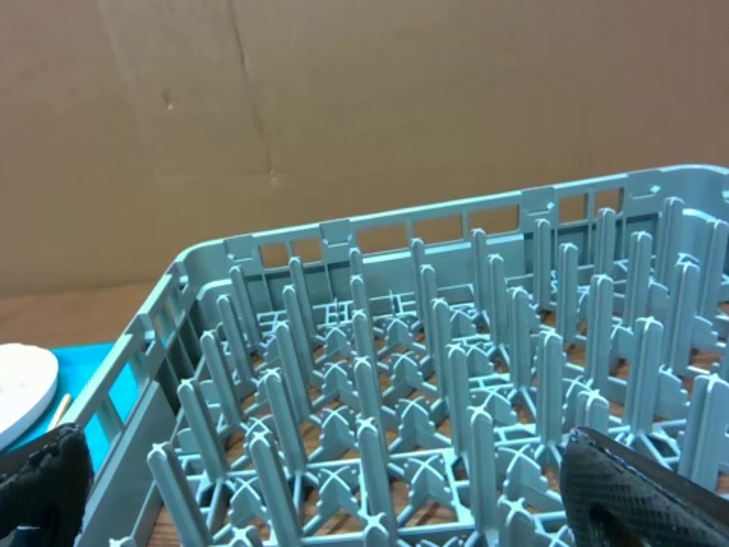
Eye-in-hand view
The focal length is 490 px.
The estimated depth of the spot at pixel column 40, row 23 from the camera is 53.3 centimeters.
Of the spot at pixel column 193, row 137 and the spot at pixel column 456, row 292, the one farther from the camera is the spot at pixel column 193, row 137.
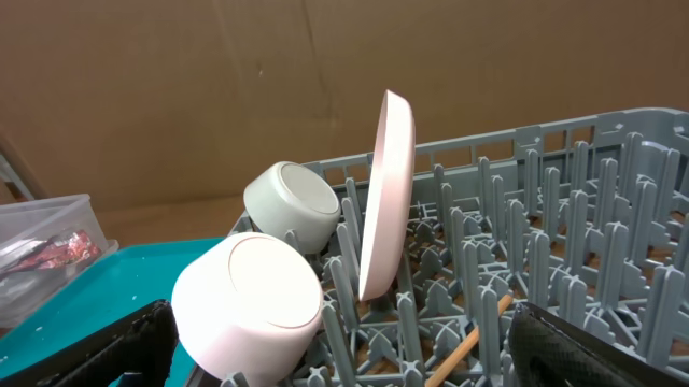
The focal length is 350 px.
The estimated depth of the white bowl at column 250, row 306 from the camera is 23.3 centimeters.
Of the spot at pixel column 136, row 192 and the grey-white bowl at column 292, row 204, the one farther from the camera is the spot at pixel column 136, row 192.
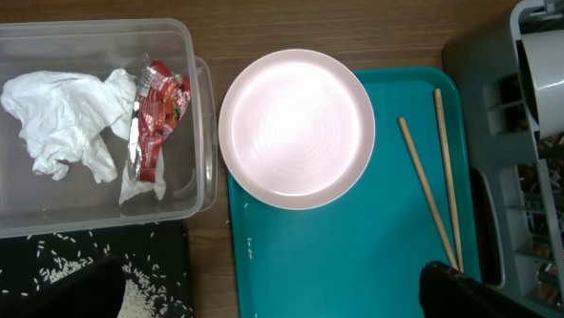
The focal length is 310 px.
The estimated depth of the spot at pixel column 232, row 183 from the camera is 38.0 centimeters.
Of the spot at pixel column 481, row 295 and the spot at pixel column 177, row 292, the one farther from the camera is the spot at pixel column 177, row 292.
